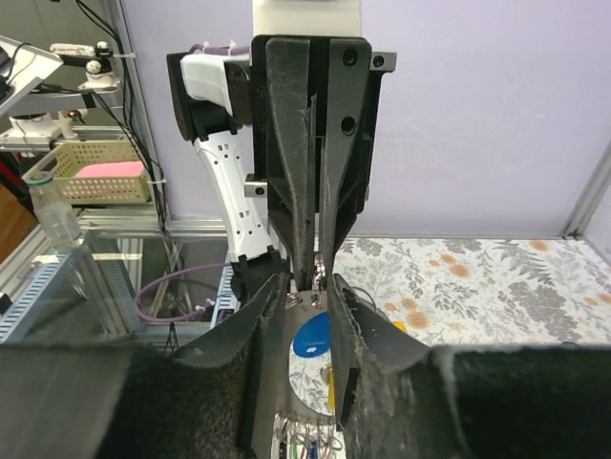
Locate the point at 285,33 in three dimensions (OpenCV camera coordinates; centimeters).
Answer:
(-1.2, -10.2, 19.0)

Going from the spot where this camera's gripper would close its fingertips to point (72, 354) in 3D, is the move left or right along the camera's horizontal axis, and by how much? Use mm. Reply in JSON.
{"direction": "left", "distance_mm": 21}

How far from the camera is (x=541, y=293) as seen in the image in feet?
2.437

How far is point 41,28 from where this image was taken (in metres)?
2.007

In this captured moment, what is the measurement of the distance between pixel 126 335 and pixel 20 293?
0.248 m

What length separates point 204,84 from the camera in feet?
1.512

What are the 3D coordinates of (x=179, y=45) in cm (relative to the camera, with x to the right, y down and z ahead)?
(-23.7, -34.3, 67.6)

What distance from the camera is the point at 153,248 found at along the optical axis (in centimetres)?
83.8

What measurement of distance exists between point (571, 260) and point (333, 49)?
876 mm

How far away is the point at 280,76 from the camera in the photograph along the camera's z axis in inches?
7.28

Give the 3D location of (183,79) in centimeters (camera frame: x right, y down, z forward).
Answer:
(-16.9, -20.8, 50.2)

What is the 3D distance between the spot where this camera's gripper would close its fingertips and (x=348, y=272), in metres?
0.635

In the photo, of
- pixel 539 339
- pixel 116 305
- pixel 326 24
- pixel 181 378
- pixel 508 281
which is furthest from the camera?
pixel 508 281

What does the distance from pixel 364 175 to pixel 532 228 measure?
2.964ft

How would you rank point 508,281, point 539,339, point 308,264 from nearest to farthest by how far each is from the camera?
point 308,264, point 539,339, point 508,281

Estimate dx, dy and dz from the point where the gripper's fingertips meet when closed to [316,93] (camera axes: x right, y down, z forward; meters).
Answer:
(0.005, -0.090, 0.041)

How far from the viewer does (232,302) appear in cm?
70.2

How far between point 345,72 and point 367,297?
1.905 feet

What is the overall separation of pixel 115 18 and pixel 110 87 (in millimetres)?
129

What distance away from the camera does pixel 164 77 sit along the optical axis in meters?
0.710

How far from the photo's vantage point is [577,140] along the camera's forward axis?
80.9cm

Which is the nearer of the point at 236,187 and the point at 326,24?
the point at 326,24

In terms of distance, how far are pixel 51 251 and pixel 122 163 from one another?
35.2 centimetres

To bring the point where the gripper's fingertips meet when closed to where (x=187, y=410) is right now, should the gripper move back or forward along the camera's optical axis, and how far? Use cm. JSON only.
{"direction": "back", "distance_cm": 10.8}

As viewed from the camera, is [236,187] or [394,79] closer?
[236,187]

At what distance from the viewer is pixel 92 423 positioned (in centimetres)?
3.0

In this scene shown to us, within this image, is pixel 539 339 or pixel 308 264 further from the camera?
pixel 539 339
